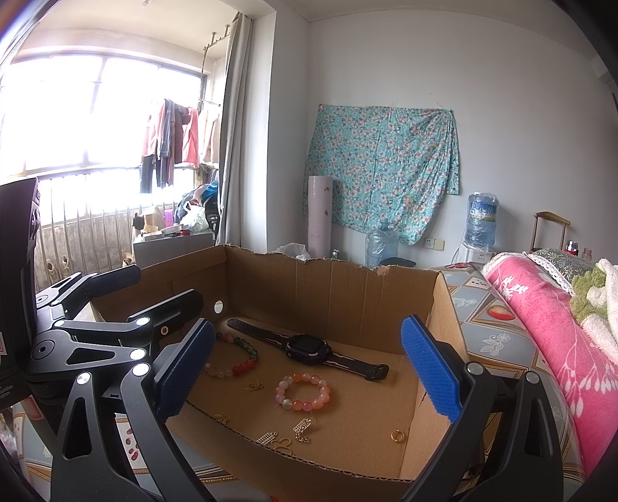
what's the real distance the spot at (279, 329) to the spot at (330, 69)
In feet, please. 9.6
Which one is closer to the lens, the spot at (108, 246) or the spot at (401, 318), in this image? spot at (401, 318)
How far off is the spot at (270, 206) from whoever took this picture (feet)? 7.0
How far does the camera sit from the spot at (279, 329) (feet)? 1.3
